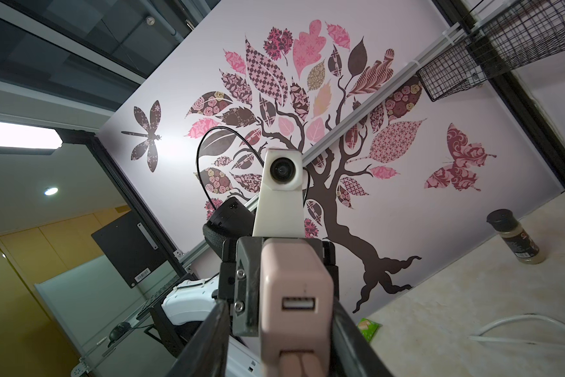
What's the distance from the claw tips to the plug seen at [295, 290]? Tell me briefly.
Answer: The straight-line distance between the gripper tips and the plug seen at [295, 290] is 2.5 centimeters.
